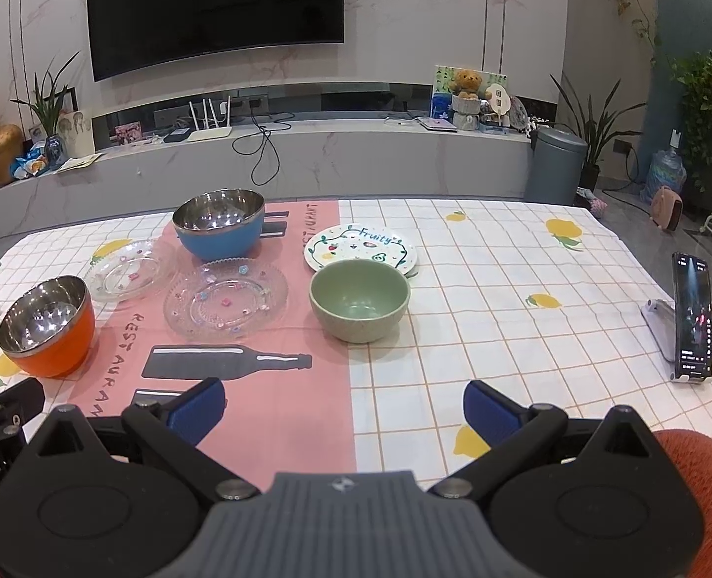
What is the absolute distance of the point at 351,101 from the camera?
1.622 metres

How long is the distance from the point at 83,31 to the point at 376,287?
2019 mm

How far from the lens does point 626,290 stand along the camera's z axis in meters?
0.453

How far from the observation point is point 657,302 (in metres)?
0.395

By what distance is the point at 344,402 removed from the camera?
0.314 metres

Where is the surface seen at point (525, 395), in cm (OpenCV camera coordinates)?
(16.2, 10.1, 31.7)

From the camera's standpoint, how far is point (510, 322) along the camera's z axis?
15.73 inches

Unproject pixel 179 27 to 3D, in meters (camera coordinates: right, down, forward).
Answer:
(-0.767, -1.160, 1.193)

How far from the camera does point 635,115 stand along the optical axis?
1.585 metres

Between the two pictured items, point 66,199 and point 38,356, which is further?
point 66,199

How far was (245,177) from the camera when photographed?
4.964ft

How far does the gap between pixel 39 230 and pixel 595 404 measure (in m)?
2.361

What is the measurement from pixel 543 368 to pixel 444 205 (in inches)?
14.68

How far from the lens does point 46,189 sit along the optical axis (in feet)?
4.474

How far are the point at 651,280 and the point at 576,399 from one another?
350 millimetres

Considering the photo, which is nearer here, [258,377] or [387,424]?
[387,424]

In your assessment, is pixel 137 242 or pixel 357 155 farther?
pixel 357 155

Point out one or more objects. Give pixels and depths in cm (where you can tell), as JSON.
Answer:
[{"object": "stand", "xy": [660, 329], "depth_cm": 37.4}, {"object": "orange steel-lined bowl", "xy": [47, 330]}, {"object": "green bowl", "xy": [359, 307], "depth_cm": 39.7}, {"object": "checked tablecloth", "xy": [500, 283], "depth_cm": 45.8}, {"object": "blue steel-lined bowl", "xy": [220, 223]}]
